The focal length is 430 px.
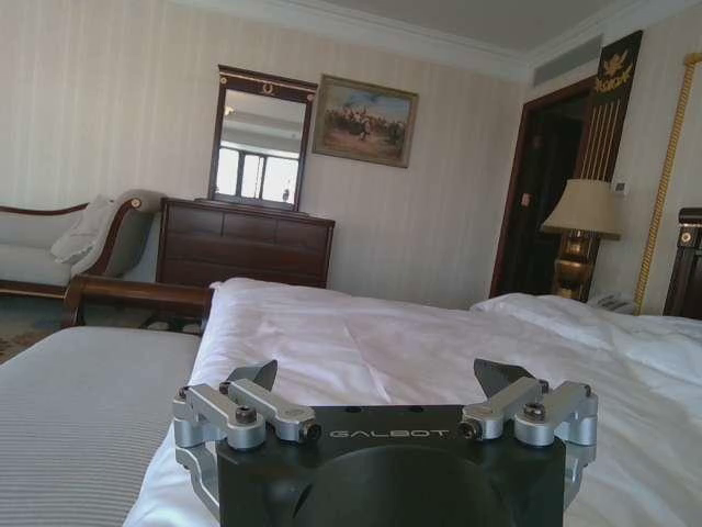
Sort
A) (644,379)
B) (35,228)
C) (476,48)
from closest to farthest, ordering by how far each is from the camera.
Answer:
(644,379) < (35,228) < (476,48)

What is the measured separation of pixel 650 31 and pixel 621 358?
2.329 meters

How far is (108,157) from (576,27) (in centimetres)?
350.7

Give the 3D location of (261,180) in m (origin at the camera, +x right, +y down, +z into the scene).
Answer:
(-0.709, -0.687, 3.334)

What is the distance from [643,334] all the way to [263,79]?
291.0 cm

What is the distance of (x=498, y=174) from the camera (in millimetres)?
3760

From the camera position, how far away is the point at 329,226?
3.056 m

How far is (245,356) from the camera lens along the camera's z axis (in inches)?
33.18

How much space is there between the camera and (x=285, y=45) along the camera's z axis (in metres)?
3.281

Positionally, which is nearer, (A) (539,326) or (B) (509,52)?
(A) (539,326)

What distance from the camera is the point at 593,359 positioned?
3.714 ft

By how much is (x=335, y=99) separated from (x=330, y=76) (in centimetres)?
17.6

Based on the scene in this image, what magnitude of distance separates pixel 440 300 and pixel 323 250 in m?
1.291

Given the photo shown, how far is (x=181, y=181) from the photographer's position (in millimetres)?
3267

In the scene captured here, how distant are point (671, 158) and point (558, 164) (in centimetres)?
137.5

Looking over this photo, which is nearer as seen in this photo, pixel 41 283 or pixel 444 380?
pixel 444 380

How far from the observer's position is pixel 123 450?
750mm

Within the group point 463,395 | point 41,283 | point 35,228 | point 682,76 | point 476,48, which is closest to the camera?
point 463,395

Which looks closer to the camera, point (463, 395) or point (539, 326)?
point (463, 395)

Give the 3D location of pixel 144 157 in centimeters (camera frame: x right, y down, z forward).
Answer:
(-155.5, -83.4, 319.5)

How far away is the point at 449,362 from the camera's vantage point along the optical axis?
36.97 inches

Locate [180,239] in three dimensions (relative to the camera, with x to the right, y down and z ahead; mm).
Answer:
(-1149, -199, 2864)

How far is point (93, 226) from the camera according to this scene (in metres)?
2.749
